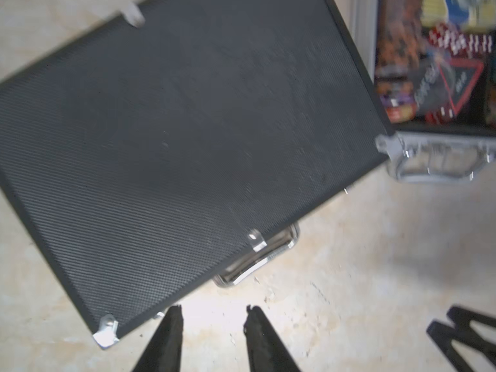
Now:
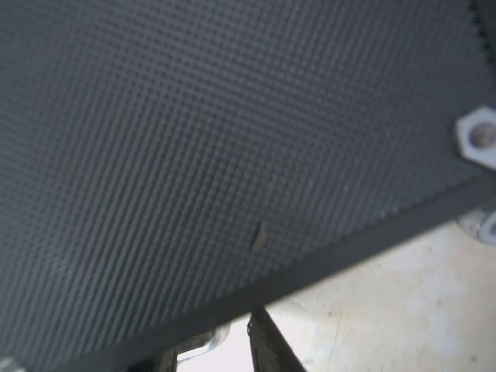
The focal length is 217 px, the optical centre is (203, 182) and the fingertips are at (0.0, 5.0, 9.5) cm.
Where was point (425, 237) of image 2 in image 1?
[372, 173]
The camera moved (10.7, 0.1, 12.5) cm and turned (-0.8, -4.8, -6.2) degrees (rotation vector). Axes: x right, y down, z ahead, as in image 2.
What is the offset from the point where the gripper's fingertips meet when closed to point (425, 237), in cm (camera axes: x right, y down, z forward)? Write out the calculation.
In image 1: (372, 173)
Lens distortion: small, but non-square pixels can throw off triangulation
Depth by eye ≈ 10.8 cm
Right of the camera = (x - centre x) × depth / focal length = (425 - 203) × 10.8 / 217 = 11.0 cm
Down from the camera = (y - centre y) × depth / focal length = (237 - 182) × 10.8 / 217 = 2.7 cm
Offset = (right, down, depth) - fingertips = (11.0, 2.7, 10.8) - (0.0, 5.0, 9.5) = (11.0, -2.3, 1.3) cm
Would the fingertips close on that exact spot? no
